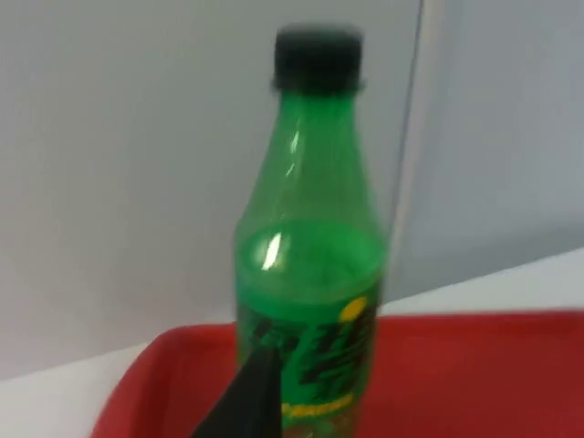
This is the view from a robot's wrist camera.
(1) Looking at this photo, what's the depth of the spot at pixel (39, 15) in centimeters?
Solution: About 27.7 cm
(2) Of the spot at pixel (80, 195) and the spot at pixel (467, 346), which sits deeper in the scene?
Solution: The spot at pixel (467, 346)
(3) Find the distance between the spot at pixel (444, 337) and the camera. Answer in centimeters.
Solution: About 40.2 cm
(4) The spot at pixel (337, 402) or the spot at pixel (314, 295): which one is nearer the camera?
Solution: The spot at pixel (314, 295)
(5) How far apart, point to point, are the spot at pixel (427, 147) and the spot at pixel (314, 295) in centimeters?
Solution: About 25.9 cm
(6) Could you estimate how far the spot at pixel (427, 147) is from the camera in centimeters?
Solution: About 42.3 cm
(7) Find the real distance, not the image one, between the spot at pixel (337, 402) and the spot at pixel (467, 346). Answer in centimeters.
Solution: About 20.3 cm
(8) I want to know how far the spot at pixel (80, 195) is from the spot at pixel (39, 15). Answer in centimeters.
Solution: About 10.1 cm
